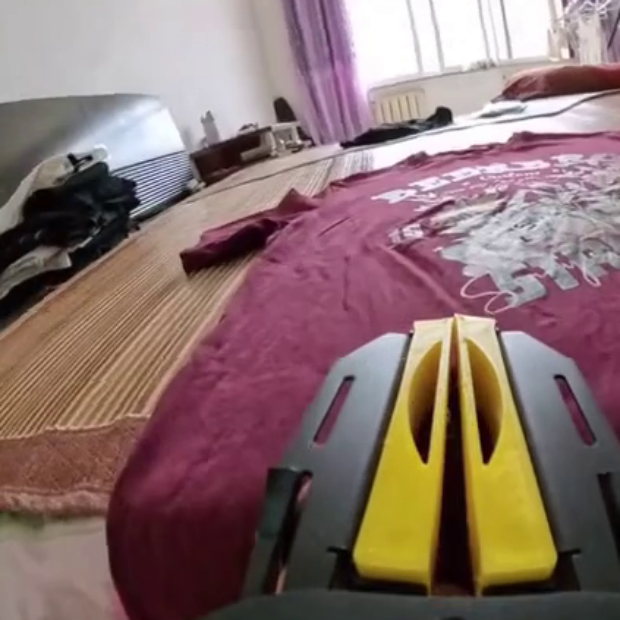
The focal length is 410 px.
**How far is the spot at pixel x=150, y=591 from the spot at pixel x=252, y=34?
a: 303.7 cm
b: 493.3 cm**
b

**If I drew a straight line from the spot at pixel x=137, y=591 to the spot at pixel x=488, y=148, how long would it be?
a: 161.3 cm
b: 84.4 cm**
b

**Camera-to-spot at pixel x=488, y=148 range?
a: 73.2 cm
b: 121.2 cm**
a

